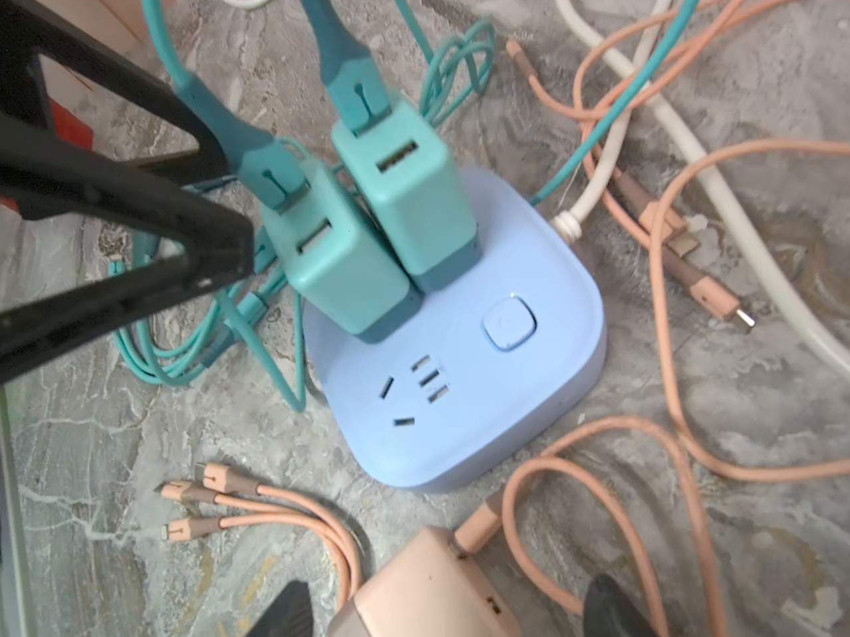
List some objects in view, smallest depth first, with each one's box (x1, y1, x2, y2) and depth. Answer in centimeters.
1. teal charger: [331, 95, 482, 292], 11.7 cm
2. teal charger: [261, 157, 421, 343], 12.2 cm
3. blue power strip: [305, 168, 606, 491], 14.3 cm

